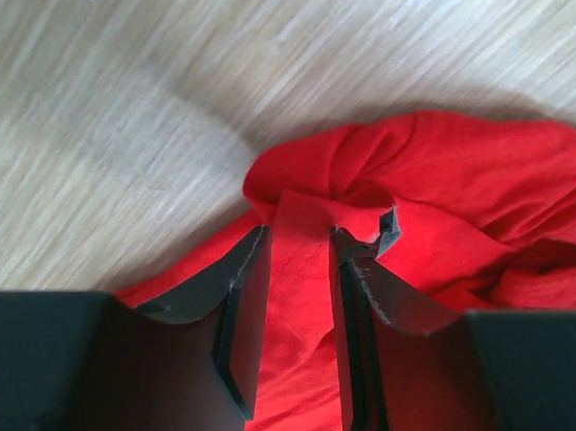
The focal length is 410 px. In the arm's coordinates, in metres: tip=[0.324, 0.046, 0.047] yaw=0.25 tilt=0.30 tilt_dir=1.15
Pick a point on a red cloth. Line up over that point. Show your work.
Red cloth: pixel (302, 254)
Going straight down, the gripper lands at: (290, 208)
Offset right in the picture ≈ 0.004 m
Offset up in the picture ≈ -0.022 m
Picture right, in the arm's axes = (cos(yaw), sin(yaw)) = (cos(0.25), sin(0.25)) = (0.969, 0.247)
Picture up, in the arm's axes = (-sin(yaw), cos(yaw)) = (-0.247, 0.969)
Move = offset right × picture right + offset up × picture up = 0.004 × (0.969, 0.247) + (-0.022) × (-0.247, 0.969) = (0.009, -0.020) m
New position = tip + move = (0.324, 0.046) + (0.009, -0.020) = (0.333, 0.026) m
Length of the move = √(0.009² + (-0.020)²) = 0.022 m
Lined up already (within 0.02 m)? 0.022 ≥ 0.02, so no
